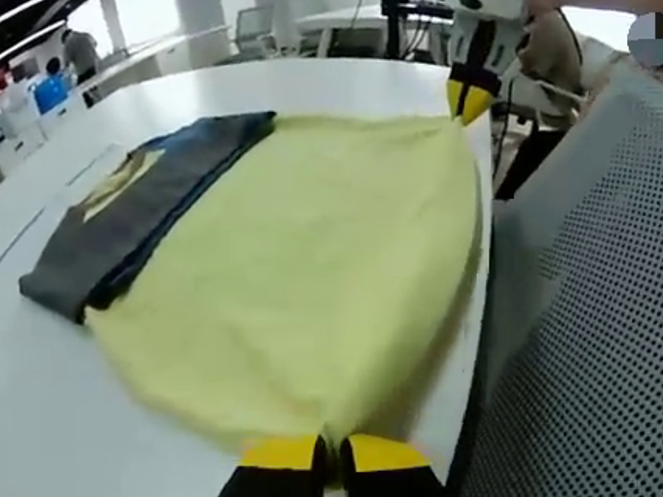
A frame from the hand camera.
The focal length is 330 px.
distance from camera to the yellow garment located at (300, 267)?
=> Approx. 21.7cm
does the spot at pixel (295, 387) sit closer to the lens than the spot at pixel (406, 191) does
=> Yep
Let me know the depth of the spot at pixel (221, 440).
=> Approx. 13.8cm
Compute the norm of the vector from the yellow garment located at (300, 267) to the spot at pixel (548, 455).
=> Approx. 18.1cm
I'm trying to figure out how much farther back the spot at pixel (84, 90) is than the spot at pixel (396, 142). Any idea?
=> Approx. 147.3cm
